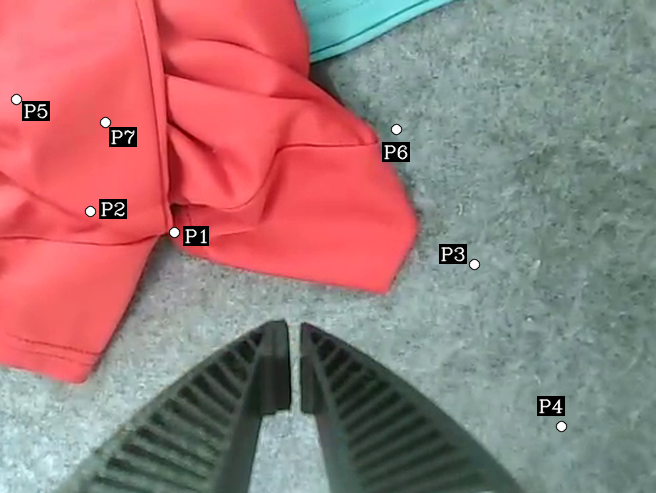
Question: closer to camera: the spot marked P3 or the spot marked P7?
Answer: the spot marked P7

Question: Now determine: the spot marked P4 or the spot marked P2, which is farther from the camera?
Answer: the spot marked P4

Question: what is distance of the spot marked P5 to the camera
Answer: about 195 mm

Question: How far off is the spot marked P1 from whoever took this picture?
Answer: about 259 mm

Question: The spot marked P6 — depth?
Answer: about 262 mm

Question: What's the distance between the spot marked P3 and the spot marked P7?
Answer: about 163 mm

